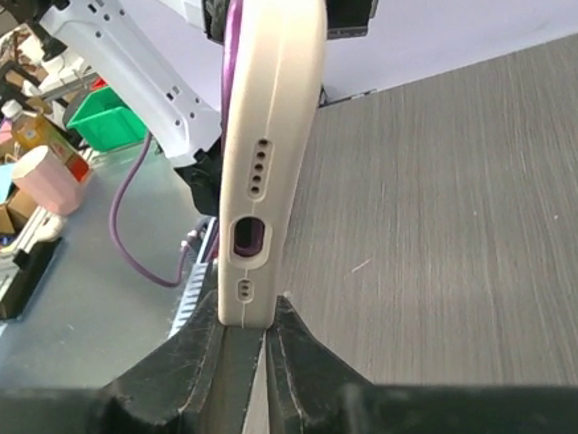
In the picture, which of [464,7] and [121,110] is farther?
[121,110]

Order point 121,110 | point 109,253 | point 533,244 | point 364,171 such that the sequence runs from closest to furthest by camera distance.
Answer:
point 533,244, point 364,171, point 109,253, point 121,110

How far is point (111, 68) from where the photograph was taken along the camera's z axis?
489mm

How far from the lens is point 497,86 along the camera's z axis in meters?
0.653

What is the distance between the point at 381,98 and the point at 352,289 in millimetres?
327

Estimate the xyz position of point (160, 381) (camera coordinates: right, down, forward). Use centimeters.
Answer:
(-2.0, 2.6, 7.9)

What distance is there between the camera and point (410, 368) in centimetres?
44.7

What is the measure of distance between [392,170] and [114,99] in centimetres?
67.9

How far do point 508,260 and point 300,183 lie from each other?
11.56 inches

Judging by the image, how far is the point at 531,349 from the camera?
41.4 centimetres

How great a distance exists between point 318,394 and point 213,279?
0.568 m

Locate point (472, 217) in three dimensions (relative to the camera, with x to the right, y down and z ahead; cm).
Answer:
(18.3, 0.1, 53.0)

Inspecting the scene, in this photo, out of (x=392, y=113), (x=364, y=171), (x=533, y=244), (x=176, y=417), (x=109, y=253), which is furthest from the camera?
(x=109, y=253)

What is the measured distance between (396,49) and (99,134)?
23.07 inches

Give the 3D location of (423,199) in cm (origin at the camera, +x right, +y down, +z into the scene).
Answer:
(14.7, -1.9, 57.7)

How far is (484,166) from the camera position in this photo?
572 mm

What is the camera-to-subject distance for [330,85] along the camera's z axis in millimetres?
855

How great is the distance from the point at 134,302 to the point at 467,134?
464mm

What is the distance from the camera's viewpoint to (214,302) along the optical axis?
0.414 ft

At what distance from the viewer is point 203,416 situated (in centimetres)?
7.4

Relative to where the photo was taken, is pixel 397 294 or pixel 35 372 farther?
pixel 35 372

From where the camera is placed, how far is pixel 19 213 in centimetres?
277.7

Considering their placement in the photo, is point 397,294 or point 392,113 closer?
point 397,294
